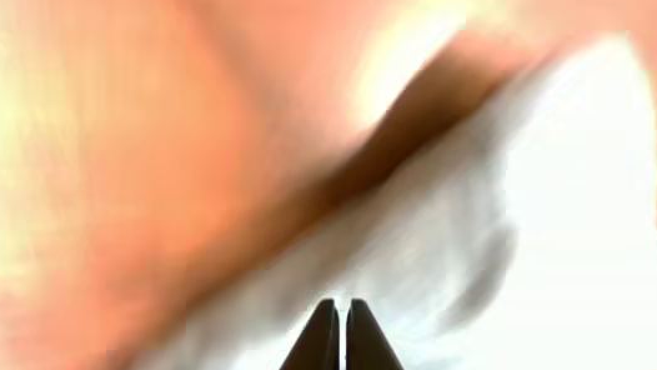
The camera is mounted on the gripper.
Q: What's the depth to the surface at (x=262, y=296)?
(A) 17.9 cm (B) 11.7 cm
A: (B) 11.7 cm
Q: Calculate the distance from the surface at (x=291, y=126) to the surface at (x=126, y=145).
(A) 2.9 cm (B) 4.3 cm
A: (B) 4.3 cm
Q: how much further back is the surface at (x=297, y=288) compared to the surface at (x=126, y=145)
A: 2.1 cm
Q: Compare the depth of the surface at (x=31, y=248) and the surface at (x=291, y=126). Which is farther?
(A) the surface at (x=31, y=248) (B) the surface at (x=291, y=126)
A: (B) the surface at (x=291, y=126)
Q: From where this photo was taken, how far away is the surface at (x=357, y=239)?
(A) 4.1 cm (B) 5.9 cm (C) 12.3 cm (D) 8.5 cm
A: (C) 12.3 cm
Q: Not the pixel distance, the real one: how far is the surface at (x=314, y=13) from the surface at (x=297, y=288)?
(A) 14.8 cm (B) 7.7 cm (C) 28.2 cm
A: (B) 7.7 cm
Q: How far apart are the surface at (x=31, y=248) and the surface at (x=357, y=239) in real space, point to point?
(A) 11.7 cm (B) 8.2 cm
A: (B) 8.2 cm
